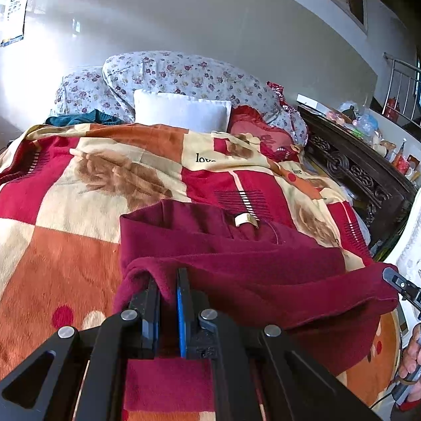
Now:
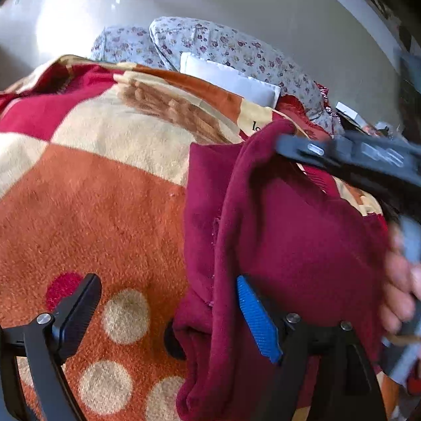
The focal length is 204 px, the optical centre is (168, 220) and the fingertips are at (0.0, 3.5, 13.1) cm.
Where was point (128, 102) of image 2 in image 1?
[82, 177]
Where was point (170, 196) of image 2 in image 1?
[113, 252]
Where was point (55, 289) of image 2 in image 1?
[56, 315]
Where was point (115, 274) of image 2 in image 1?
[87, 303]
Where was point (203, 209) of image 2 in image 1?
[128, 261]
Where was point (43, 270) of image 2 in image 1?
[48, 306]
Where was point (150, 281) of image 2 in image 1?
[105, 305]
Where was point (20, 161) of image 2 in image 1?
[20, 241]
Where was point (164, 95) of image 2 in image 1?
[109, 161]
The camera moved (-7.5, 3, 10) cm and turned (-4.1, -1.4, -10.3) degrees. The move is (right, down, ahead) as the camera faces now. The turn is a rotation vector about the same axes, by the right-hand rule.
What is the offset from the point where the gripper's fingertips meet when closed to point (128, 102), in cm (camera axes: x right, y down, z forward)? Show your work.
Match in image 1: (82, 177)
Lens distortion: too large to triangulate
Depth by eye ≈ 23.5 cm
Right of the camera ≈ -5.3 cm
Down from the camera ≈ -15.7 cm
Offset = (right, down, depth) − fingertips = (-5.3, -15.7, 23.5) − (0.0, 3.5, 13.1) = (-5.3, -19.2, 10.4) cm
Between the fingers? no
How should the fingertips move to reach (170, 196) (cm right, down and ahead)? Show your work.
Match in image 1: (113, 252)
Lens distortion: small
Without the rotation = (113, 252) rotated by (4.1, 1.4, 10.3) degrees = (115, 227)
Parallax in x = 115 − 170 = -55 px
Pixels from centre = 115 − 168 = -53 px
Depth = (focal length × move right − pixels from centre × move ahead) ÷ parallax = (204 × (-7.5) − (-53) × 10) ÷ (-55) = (-1530 − (-530)) ÷ (-55) = -1000 ÷ (-55) = 18.2 cm
Right of the camera = (x − centre x) × depth ÷ focal length = (170 − 168) × 18.2 ÷ 204 = 0.2 cm
Down from the camera = (y − centre y) × depth ÷ focal length = (196 − 220) × 18.2 ÷ 204 = -2.1 cm
Offset = (right, down, depth) − fingertips = (0.2, -2.1, 18.2) − (0.0, 3.5, 13.1) = (0.2, -5.6, 5.1) cm
Between the fingers? no
